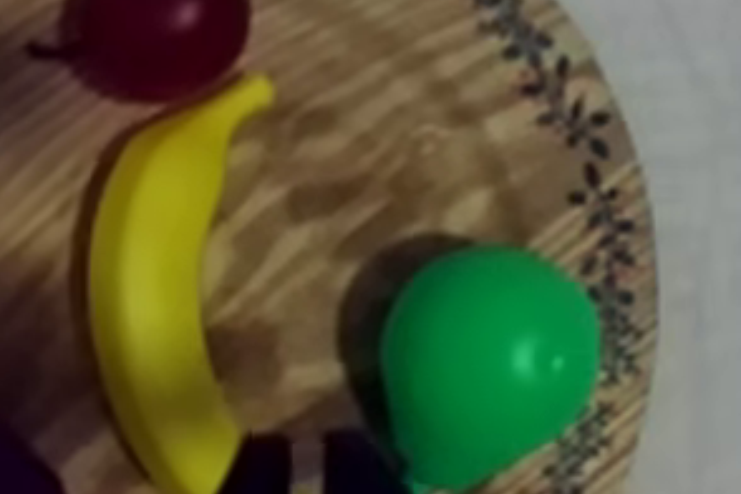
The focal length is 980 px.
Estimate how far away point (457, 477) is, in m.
0.306
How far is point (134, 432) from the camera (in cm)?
28.4
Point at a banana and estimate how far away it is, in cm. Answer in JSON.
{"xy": [160, 197], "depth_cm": 28.0}
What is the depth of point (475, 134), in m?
0.334
